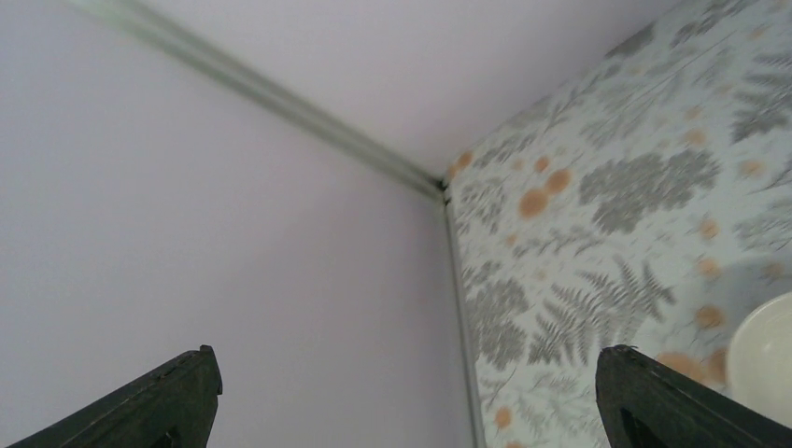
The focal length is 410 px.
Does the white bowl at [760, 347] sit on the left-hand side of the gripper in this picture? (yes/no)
no
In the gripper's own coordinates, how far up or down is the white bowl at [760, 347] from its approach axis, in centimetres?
down 11.6 centimetres
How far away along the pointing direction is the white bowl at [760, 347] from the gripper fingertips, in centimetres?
~13.8 centimetres
